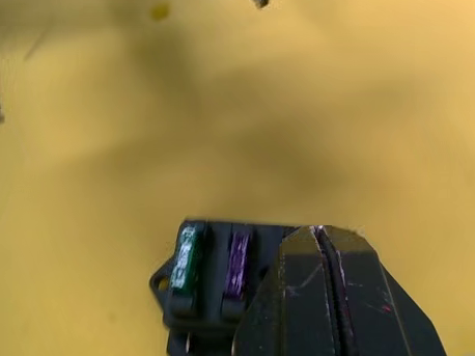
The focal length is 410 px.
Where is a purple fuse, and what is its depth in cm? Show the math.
Position in the image: (234, 285)
Endpoints: (233, 298), (242, 233)
Apparent span = sqrt((242 - 233)**2 + (298 - 233)**2) = 66 px
Actual span ~ 2.4 cm
Distance = focal length * actual span / apparent span = 410 * 2.4 / 66 = 14.9 cm
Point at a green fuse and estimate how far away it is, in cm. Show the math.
Position in the image: (184, 273)
Endpoints: (179, 294), (194, 227)
Apparent span = sqrt((194 - 179)**2 + (294 - 227)**2) = 69 px
Actual span ~ 2.5 cm
Distance = focal length * actual span / apparent span = 410 * 2.5 / 69 = 14.9 cm
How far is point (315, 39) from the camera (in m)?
0.220
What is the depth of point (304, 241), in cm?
8.4
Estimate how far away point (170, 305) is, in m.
0.144
